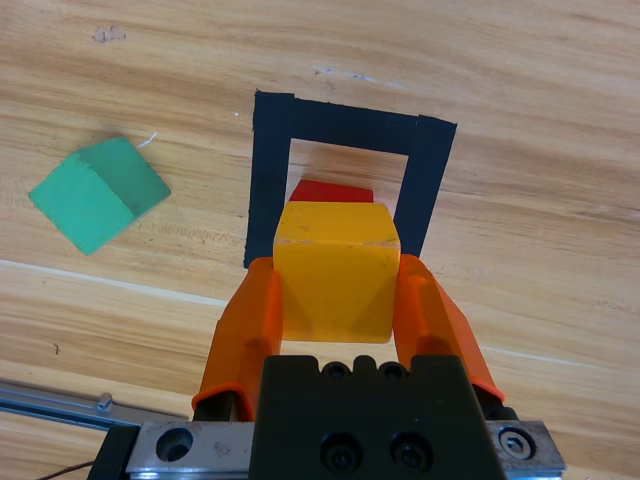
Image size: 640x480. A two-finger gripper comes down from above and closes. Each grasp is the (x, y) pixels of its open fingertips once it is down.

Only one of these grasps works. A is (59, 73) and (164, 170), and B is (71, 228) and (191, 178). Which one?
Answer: B

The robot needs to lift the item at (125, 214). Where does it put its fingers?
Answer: [[65, 153], [141, 239]]

